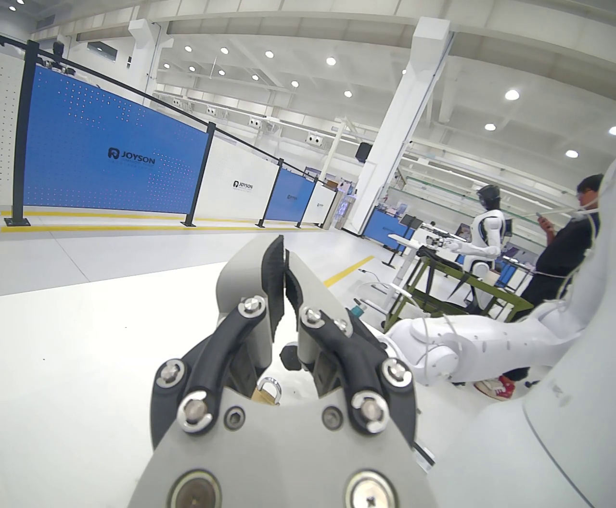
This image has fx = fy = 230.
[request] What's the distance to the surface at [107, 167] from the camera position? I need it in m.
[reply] 1.92 m
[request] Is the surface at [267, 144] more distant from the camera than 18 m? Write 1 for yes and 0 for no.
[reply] 0
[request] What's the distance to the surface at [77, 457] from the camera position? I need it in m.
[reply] 0.21 m
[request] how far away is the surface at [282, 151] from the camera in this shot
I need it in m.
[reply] 7.99 m
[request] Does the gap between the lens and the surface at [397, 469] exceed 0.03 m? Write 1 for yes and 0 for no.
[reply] 1
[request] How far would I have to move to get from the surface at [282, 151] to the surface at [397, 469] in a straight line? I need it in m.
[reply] 8.78 m
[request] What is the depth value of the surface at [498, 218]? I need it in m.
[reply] 2.02 m
